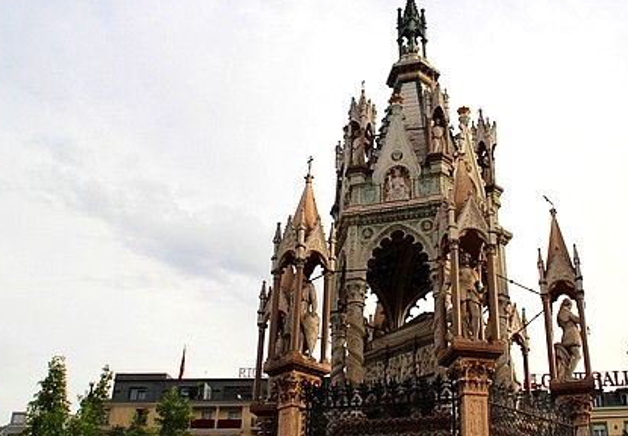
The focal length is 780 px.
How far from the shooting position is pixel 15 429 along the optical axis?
216 feet

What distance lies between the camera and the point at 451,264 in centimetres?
1515

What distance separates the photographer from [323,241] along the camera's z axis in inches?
674

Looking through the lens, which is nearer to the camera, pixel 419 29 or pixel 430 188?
pixel 430 188

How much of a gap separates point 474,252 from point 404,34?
36.5ft

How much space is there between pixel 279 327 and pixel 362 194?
600 centimetres

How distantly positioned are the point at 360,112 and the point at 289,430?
11.1 meters

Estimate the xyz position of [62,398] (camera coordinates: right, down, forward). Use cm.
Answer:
(-961, 695, 3053)

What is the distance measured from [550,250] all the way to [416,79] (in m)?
8.06

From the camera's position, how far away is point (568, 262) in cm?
1807

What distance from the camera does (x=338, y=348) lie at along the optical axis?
19488 mm

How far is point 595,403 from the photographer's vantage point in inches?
2128

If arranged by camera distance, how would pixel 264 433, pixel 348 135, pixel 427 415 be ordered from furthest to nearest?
1. pixel 348 135
2. pixel 264 433
3. pixel 427 415

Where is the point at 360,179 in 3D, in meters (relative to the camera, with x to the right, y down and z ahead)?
(1.29, -1.06, 21.26)

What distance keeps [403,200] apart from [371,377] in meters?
4.77

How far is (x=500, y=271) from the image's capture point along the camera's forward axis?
21.0m

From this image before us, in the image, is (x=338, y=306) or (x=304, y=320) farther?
(x=338, y=306)

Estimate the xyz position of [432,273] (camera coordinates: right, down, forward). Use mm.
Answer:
(2920, 1366, 19036)

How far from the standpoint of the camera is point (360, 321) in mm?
19132

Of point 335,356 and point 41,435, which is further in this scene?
point 41,435

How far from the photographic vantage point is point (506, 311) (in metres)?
20.4

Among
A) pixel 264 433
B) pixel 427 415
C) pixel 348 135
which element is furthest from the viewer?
pixel 348 135

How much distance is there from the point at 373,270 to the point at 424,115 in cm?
492
